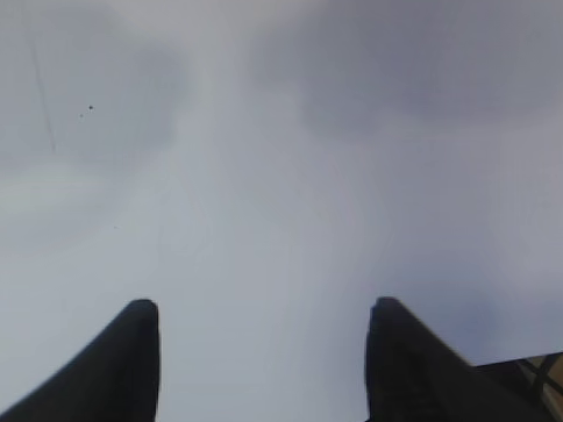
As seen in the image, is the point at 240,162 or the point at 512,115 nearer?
the point at 240,162

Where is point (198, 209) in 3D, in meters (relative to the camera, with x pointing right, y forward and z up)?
(-0.034, 0.230, 0.000)

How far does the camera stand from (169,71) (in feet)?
0.707

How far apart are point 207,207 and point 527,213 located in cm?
14.3

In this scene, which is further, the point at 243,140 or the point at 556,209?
the point at 556,209

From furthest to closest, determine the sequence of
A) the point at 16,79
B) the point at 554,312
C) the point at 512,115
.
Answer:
the point at 554,312 → the point at 512,115 → the point at 16,79

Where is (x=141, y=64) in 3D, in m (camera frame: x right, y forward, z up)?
(-0.053, 0.213, 0.056)

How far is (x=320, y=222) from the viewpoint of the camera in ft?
0.796

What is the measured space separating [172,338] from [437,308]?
11.9 centimetres

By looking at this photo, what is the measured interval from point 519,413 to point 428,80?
0.594 feet

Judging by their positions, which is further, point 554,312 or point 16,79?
point 554,312

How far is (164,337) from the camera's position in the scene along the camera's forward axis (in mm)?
239

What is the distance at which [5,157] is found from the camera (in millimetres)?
210

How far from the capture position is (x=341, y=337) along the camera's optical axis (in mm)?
257

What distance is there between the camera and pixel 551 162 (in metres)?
0.260

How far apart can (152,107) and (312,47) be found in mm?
67

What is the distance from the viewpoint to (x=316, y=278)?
24.8 centimetres

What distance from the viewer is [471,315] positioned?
0.885 ft

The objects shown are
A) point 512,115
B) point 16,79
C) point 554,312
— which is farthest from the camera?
point 554,312

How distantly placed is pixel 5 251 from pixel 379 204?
0.152 m

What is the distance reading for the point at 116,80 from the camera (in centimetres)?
21.2

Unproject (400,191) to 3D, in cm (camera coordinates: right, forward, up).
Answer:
(5.1, 24.7, 0.9)

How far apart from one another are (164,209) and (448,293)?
13.3 cm
